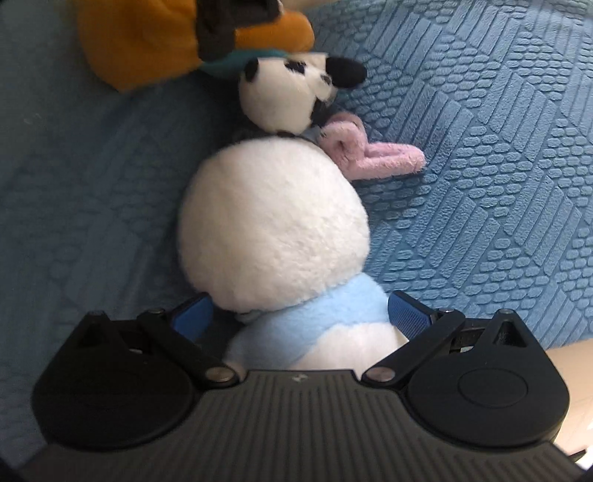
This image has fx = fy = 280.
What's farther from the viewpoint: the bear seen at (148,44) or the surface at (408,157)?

I think the surface at (408,157).

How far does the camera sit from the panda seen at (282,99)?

The camera is 15.7 cm from the panda seen at (282,99).

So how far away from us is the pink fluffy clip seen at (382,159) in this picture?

Around 19.0 cm.

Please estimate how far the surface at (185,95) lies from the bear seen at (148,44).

Looks like 7.4 cm.

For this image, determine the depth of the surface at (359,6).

Around 19.4 cm.

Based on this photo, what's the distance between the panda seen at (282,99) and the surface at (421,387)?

Estimated: 16.5 cm.

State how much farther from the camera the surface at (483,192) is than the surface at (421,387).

12.9 cm, approximately.

